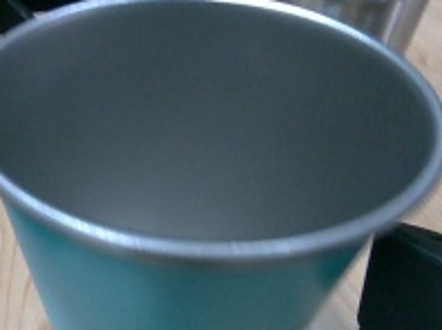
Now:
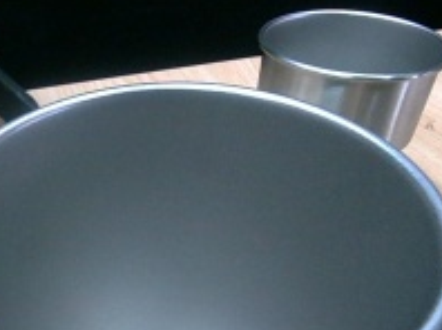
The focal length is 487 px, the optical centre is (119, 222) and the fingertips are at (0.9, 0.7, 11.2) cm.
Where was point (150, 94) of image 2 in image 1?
[165, 2]
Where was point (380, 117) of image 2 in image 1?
[374, 33]
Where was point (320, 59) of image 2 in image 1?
out of view
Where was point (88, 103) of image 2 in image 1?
[107, 8]
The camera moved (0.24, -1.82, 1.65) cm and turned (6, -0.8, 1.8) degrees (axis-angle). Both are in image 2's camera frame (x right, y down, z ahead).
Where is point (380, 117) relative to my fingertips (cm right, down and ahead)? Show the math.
Same point in image 1: (374, 33)
Lens distortion: small
Without the rotation = (374, 33) rotated by (-6, 0.8, -1.8) degrees = (369, 81)
Disparity in y = 81 − 117 = -36 px
Pixels from centre = 81 − 222 = -141 px
Depth = (focal length × move down − pixels from centre × move ahead) ÷ disparity = (487 × (-1.82) − (-141) × 1.65) ÷ (-36) = (-886.34 − (-232.65)) ÷ (-36) = -653.69 ÷ (-36) = 18.2 cm
Right of the camera = (x − centre x) × depth ÷ focal length = (380 − 119) × 18.2 ÷ 487 = 9.8 cm
Down from the camera = (y − centre y) × depth ÷ focal length = (117 − 222) × 18.2 ÷ 487 = -3.9 cm
From the fingertips = (right, down, depth) − fingertips = (9.8, -3.9, 18.2) − (0.9, 0.7, 11.2) = (8.9, -4.6, 7.0) cm
Is that point where the fingertips would close? no
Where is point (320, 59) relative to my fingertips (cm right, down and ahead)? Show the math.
Same point in image 1: out of view, so can't triangulate
Depth by eye ≈ 24.1 cm
Right of the camera = (x − centre x) × depth ÷ focal length = (320 − 119) × 24.1 ÷ 487 = 9.9 cm
Down from the camera = (y − centre y) × depth ÷ focal length = (59 − 222) × 24.1 ÷ 487 = -8.1 cm
From the fingertips = (right, down, depth) − fingertips = (9.9, -8.1, 24.1) − (0.9, 0.7, 11.2) = (9.0, -8.8, 12.9) cm
Is that point where the fingertips would close? no
